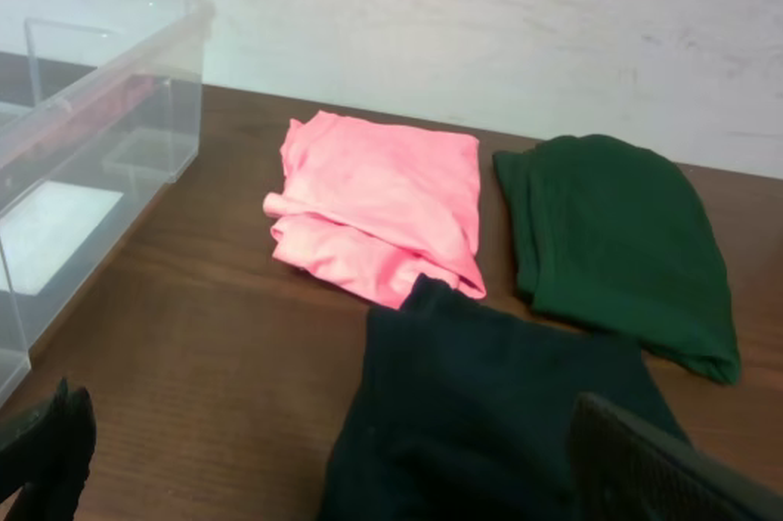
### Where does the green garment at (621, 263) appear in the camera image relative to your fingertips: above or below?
above

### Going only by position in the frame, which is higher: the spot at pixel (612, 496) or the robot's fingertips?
the robot's fingertips

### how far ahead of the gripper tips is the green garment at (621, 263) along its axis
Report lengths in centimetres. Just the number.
23.5

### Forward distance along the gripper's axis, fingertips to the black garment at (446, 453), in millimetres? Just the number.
92

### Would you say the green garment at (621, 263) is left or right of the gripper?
right

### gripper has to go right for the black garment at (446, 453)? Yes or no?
yes

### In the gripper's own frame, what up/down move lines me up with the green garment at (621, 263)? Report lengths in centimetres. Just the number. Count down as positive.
7.6

